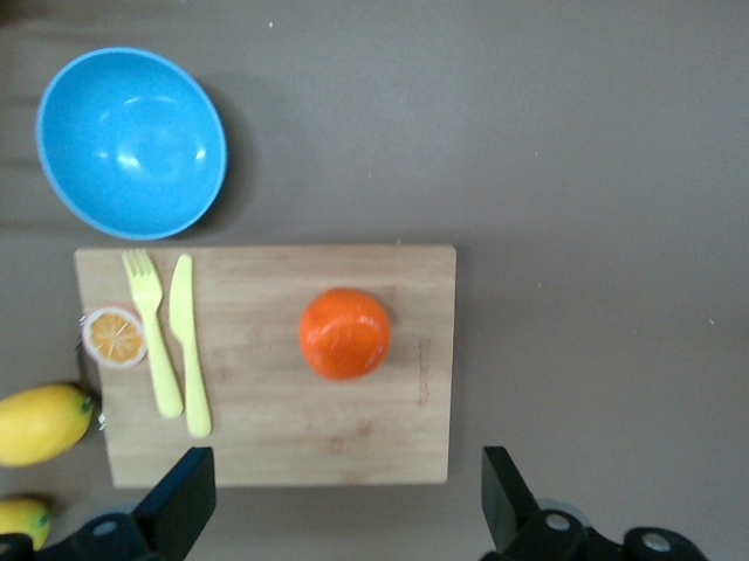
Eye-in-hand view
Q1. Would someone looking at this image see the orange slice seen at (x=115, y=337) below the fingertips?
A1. No.

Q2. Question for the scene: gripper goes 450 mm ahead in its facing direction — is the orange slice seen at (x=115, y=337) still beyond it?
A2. No.

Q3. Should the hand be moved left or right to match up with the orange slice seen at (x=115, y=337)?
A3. Left.

